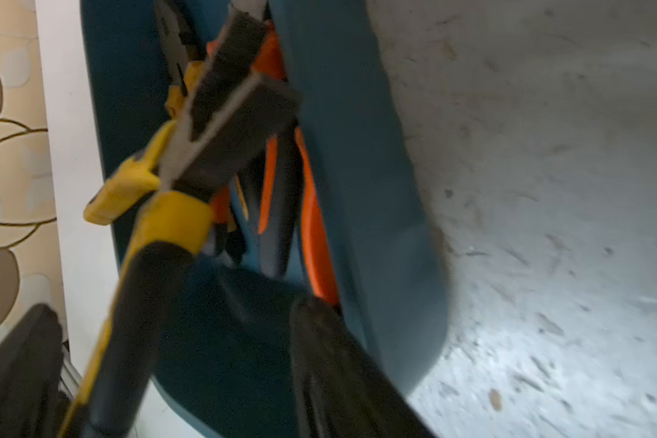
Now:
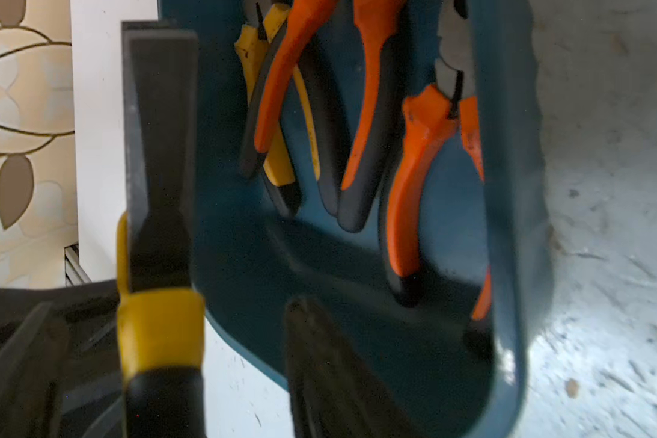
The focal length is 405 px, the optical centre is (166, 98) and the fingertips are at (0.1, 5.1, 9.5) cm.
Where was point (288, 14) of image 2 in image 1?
[200, 68]
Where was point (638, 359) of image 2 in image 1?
[537, 353]
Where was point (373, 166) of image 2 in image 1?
[289, 201]
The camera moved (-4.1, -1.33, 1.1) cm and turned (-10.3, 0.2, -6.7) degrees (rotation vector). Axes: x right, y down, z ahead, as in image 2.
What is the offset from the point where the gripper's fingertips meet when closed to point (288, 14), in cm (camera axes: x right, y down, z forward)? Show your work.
Same point in image 1: (200, 68)
Lens distortion: small
Without the rotation = (200, 68) rotated by (10.3, -0.2, 6.7) degrees = (207, -3)
Parallax in x = 207 - 288 = -81 px
Pixels from centre = 207 - 166 = 41 px
Depth = (focal length * move right - pixels from centre * move ahead) / parallax = (405 * (-4.1) - 41 * 1.1) / (-81) = (-1660.5 - 45.1) / (-81) = -1705.6 / (-81) = 21.1 cm
Right of the camera ~ 6.3 cm
Down from the camera ~ -4.1 cm
Offset = (right, down, depth) - fingertips = (6.3, -4.1, 21.1) - (0.1, 5.1, 9.5) = (6.2, -9.2, 11.6) cm
Between the fingers? no
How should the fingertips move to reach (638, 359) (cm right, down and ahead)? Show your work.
Same point in image 1: (537, 353)
Lens distortion: small
Without the rotation = (537, 353) rotated by (10.3, -0.2, 6.7) degrees = (474, 296)
Parallax in x = 474 - 638 = -164 px
Pixels from centre = 474 - 166 = 308 px
Depth = (focal length * move right - pixels from centre * move ahead) / parallax = (405 * (-4.1) - 308 * 1.1) / (-164) = (-1660.5 - 338.8) / (-164) = -1999.3 / (-164) = 12.2 cm
Right of the camera ~ 14.3 cm
Down from the camera ~ 7.4 cm
Offset = (right, down, depth) - fingertips = (14.3, 7.4, 12.2) - (0.1, 5.1, 9.5) = (14.2, 2.3, 2.7) cm
Between the fingers? no
